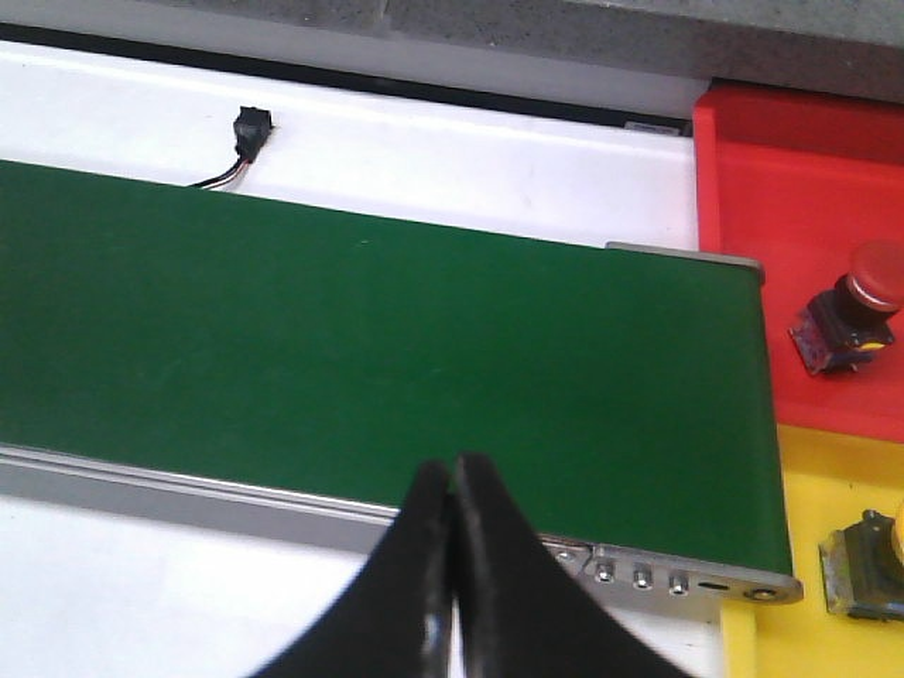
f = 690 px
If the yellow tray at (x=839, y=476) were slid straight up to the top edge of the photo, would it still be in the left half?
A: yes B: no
B: no
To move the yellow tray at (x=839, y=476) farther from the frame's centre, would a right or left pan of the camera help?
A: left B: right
A: left
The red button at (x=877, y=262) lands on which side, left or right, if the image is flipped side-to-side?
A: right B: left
B: left
